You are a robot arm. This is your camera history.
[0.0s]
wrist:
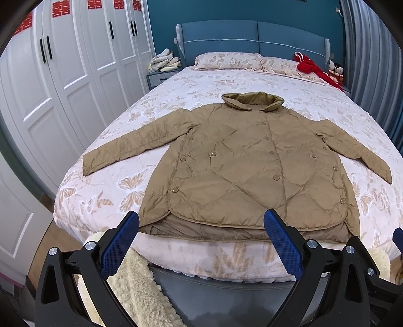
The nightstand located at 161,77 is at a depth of 1.663 meters.
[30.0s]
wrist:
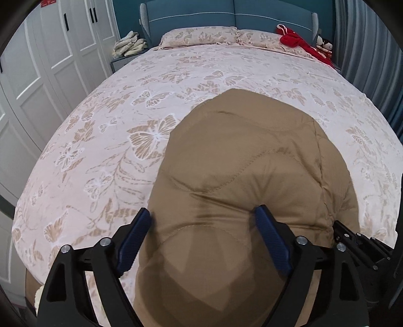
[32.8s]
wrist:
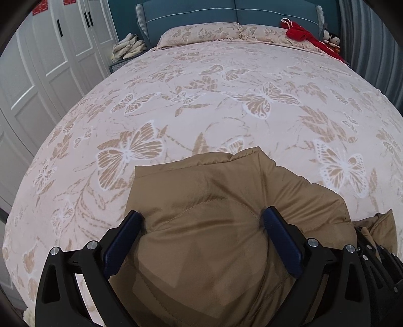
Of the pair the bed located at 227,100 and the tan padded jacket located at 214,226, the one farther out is the bed.
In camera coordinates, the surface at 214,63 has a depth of 0.461 meters.
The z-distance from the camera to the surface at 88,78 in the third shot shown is 1.014 meters.
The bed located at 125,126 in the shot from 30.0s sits 0.360 meters from the camera.
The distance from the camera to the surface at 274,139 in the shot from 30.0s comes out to 0.122 meters.
